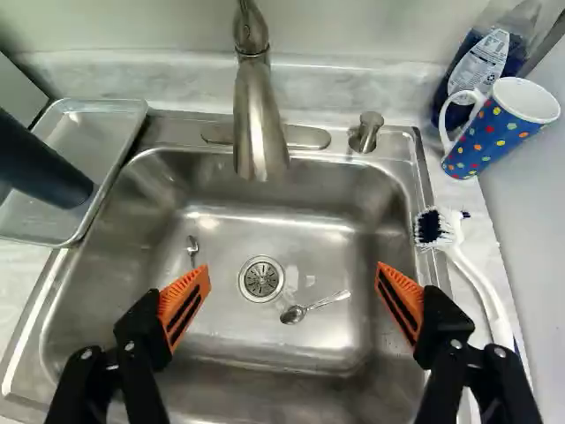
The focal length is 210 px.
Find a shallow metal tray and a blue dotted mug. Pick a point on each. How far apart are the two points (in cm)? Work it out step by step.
Shallow metal tray: at (93, 132), depth ≈ 43.9 cm
Blue dotted mug: at (518, 108), depth ≈ 26.1 cm
Offset in the image plane ≈ 71.5 cm
Depth offset = 43.9 - 26.1 = 17.8 cm
Straight-line distance = √(offset in the image plane² + depth offset²) = √(71.5² + 17.8²) = 73.7 cm
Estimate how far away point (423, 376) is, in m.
0.264
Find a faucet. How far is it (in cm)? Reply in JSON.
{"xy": [261, 158], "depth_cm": 18.0}
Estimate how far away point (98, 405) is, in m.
0.094
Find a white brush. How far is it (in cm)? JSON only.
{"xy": [438, 230], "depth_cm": 29.4}
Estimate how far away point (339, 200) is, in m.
0.500
